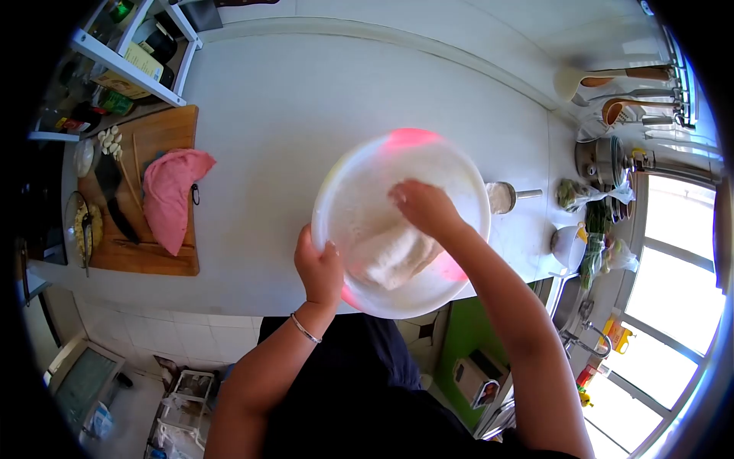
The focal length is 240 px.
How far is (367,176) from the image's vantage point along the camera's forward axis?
420mm

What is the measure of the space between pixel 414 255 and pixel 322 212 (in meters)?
0.195

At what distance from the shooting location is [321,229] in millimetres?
325

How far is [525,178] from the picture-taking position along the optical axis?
574 mm

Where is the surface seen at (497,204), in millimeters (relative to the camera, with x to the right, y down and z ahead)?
(290, -72, 495)

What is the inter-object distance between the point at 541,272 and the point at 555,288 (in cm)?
18.3

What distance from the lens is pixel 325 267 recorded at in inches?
11.79

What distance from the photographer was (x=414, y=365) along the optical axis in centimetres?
43.9

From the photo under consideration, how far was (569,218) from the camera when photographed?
2.377ft

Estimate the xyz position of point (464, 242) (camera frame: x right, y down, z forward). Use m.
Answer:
(0.121, 0.010, 0.299)

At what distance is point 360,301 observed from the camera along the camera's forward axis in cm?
36.9

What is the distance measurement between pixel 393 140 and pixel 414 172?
8.9cm

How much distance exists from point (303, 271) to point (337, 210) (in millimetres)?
156

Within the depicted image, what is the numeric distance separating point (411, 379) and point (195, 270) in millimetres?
465

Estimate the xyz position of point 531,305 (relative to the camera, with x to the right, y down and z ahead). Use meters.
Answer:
(0.188, 0.084, 0.226)

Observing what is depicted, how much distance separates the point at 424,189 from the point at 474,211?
0.132 m

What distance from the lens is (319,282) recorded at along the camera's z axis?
0.980 ft

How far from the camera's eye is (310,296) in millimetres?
303
